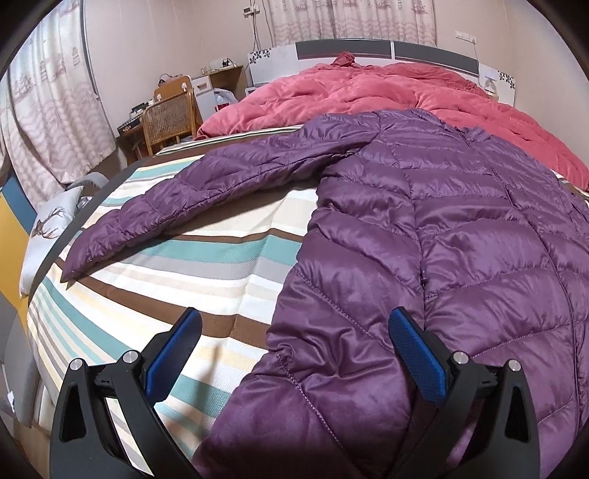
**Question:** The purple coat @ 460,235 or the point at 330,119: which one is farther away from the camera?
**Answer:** The point at 330,119

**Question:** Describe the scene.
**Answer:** A purple quilted jacket is spread out on a bed with a striped sheet, with one sleeve stretched to the left. A bunched-up pinkish-red quilt lies near the headboard. Behind the bed are patterned curtains, and a chair and desk stand in the corner.

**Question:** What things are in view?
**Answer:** Jacket, bed, quilt, striped sheet, chair, desk, curtains, cushion, gripper fingers.

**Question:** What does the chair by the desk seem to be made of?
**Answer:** It seems to be made of wood, with a woven back.

